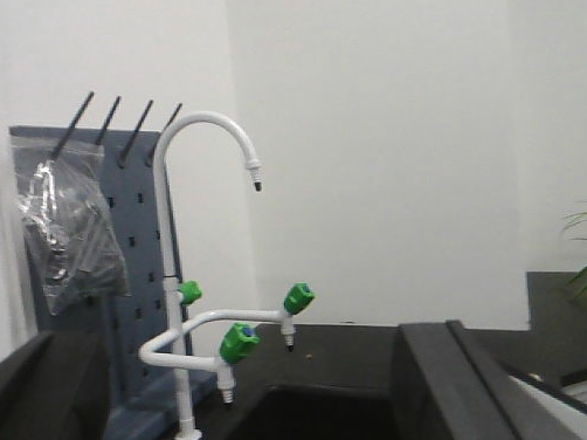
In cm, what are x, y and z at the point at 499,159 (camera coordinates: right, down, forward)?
(46.5, -13.7, 135.4)

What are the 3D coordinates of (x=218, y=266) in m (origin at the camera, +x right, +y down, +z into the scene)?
(-0.192, 0.118, 1.457)

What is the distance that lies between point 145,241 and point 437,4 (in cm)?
84.4

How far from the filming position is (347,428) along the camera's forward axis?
3.693 ft

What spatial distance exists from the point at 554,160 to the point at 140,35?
130.3 cm

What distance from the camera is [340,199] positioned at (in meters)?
1.504

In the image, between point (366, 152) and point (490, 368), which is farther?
point (366, 152)

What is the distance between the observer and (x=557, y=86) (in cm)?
180.0

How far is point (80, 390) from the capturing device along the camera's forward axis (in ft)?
0.331

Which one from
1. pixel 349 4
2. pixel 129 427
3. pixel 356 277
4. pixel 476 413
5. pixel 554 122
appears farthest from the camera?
pixel 554 122

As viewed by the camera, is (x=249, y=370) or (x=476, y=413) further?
(x=249, y=370)

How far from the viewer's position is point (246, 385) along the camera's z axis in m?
1.193

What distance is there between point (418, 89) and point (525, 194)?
707 mm

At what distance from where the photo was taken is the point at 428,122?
54.74 inches

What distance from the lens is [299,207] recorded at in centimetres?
154.9

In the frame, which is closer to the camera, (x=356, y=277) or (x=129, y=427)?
(x=129, y=427)

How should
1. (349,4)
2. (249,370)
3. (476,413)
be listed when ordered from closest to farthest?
1. (476,413)
2. (249,370)
3. (349,4)

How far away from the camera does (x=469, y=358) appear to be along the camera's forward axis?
0.365 ft

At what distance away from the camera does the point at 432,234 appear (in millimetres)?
1441

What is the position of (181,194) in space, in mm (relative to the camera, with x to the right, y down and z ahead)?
(-257, -57, 1307)

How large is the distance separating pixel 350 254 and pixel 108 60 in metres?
0.778

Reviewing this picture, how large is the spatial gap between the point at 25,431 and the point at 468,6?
1398 millimetres

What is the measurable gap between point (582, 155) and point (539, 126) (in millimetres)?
147
